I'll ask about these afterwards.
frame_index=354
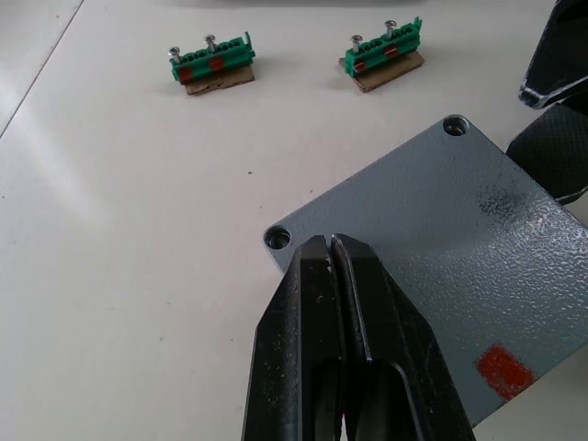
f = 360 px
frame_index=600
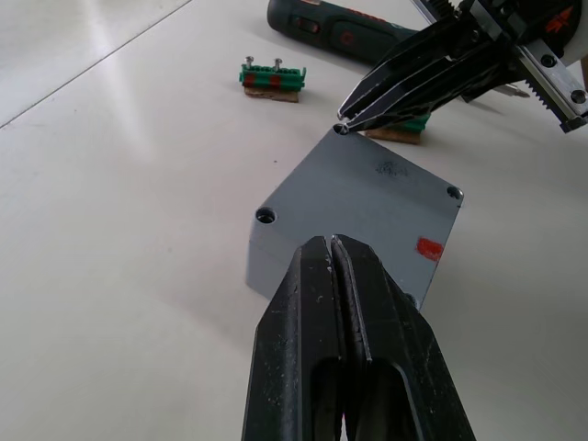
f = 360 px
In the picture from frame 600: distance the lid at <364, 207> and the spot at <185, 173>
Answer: My estimate is 0.119 m.
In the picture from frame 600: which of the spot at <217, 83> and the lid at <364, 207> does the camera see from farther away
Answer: My answer is the spot at <217, 83>.
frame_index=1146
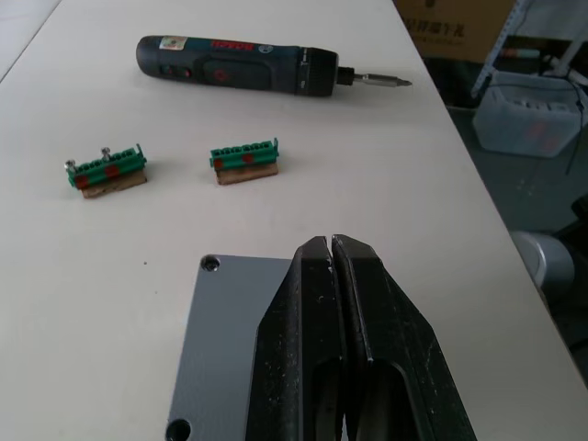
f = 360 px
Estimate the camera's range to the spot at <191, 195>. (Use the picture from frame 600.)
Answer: Somewhere near 0.213 m.
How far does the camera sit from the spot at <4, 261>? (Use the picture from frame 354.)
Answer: Roughly 0.181 m.
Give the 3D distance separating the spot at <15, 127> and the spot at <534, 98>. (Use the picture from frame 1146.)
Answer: Close to 1.447 m.
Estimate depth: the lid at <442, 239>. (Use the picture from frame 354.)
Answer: That's 0.105 m.
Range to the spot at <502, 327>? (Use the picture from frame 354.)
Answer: Estimated at 0.093 m.
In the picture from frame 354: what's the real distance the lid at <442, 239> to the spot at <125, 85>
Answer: Estimated: 0.214 m.
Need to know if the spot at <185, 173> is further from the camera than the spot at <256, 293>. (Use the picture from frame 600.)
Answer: yes
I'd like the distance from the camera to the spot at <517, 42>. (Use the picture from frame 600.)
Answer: About 0.153 m.
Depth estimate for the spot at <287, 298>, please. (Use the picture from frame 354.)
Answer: Somewhere near 0.071 m.
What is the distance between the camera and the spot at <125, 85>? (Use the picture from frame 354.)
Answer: Looks like 0.228 m.
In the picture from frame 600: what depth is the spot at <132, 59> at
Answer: About 0.278 m from the camera.
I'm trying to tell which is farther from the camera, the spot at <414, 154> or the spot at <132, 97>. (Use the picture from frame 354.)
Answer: The spot at <132, 97> is further.
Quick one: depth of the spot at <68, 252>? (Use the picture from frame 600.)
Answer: Looks like 0.181 m.
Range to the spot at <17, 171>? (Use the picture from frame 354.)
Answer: Somewhere near 0.206 m.
